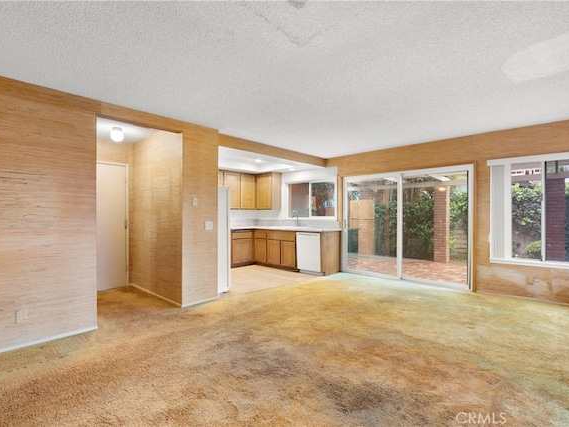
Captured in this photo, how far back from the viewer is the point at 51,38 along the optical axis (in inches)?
87.4

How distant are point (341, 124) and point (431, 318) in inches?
108

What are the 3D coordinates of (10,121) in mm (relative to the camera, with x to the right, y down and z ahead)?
(-2512, -845, 2871)

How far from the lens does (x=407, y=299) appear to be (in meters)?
4.37

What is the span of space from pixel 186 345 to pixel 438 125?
13.7 feet

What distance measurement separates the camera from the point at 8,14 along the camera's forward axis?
6.42ft

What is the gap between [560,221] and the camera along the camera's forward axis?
13.5ft

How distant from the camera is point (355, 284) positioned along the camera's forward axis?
5341mm

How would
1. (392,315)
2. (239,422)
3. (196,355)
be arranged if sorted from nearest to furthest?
(239,422)
(196,355)
(392,315)

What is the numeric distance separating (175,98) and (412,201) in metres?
4.26

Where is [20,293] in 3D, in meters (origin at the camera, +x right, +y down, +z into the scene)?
(-2.46, 0.75, 2.91)

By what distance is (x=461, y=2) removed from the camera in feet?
5.80

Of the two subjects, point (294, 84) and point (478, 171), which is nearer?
point (294, 84)

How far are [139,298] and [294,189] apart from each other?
14.8 feet

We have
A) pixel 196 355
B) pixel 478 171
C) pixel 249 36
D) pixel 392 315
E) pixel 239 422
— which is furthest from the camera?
pixel 478 171

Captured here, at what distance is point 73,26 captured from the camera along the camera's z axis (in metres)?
2.07

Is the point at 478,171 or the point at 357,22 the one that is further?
the point at 478,171

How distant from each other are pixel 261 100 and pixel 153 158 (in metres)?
2.27

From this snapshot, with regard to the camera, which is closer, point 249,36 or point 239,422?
point 239,422

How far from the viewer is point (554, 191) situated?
417 centimetres

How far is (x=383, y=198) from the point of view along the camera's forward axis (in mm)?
5949

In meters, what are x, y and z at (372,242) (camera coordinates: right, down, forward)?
(1.80, 0.59, 6.15)

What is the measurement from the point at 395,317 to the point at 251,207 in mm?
5131
